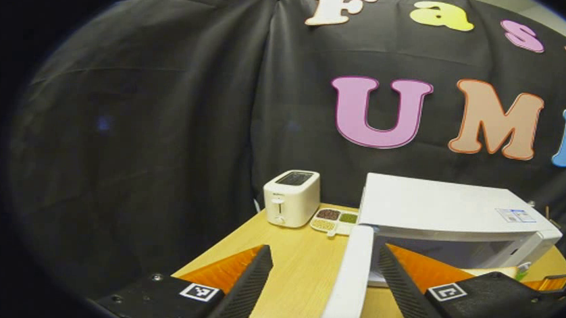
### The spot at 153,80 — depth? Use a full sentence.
The distance between the lens and the spot at 153,80 is 49.3 centimeters.

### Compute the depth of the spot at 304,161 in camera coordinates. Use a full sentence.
The z-distance from the camera to the spot at 304,161 is 78.0 centimeters.

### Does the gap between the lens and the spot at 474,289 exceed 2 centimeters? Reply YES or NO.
YES

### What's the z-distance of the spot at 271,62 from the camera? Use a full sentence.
From the viewpoint of this photo, the spot at 271,62 is 78.0 centimeters away.

